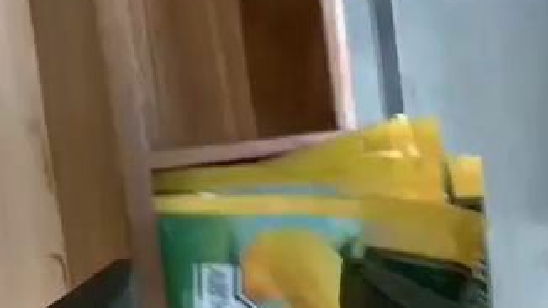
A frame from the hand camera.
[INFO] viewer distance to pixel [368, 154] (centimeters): 13.6
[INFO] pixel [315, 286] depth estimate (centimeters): 12.7
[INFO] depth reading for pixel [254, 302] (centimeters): 12.9
